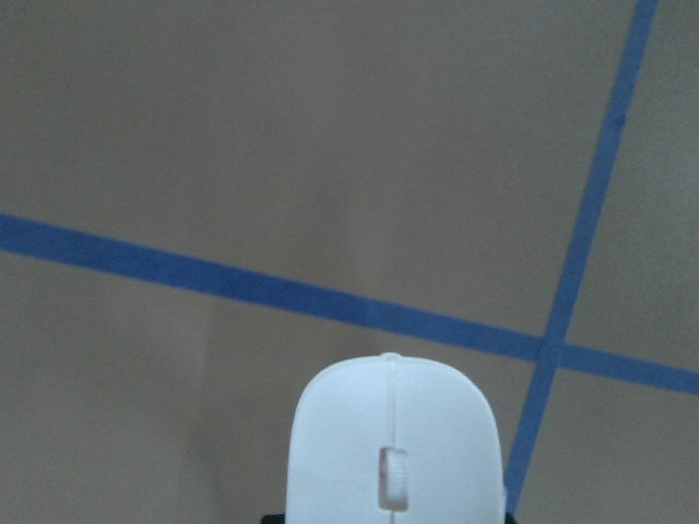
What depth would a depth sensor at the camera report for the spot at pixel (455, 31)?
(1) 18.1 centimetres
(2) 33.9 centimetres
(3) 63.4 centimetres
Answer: (1) 18.1 centimetres
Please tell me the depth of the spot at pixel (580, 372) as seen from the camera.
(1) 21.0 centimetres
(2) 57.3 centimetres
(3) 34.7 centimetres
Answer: (1) 21.0 centimetres
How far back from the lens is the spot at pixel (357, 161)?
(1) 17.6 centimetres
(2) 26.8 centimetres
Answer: (1) 17.6 centimetres
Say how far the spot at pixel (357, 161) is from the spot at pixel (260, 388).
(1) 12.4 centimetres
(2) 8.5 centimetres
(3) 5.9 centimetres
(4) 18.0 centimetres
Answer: (2) 8.5 centimetres
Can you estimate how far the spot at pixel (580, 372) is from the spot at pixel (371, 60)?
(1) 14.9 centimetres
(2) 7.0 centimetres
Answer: (1) 14.9 centimetres
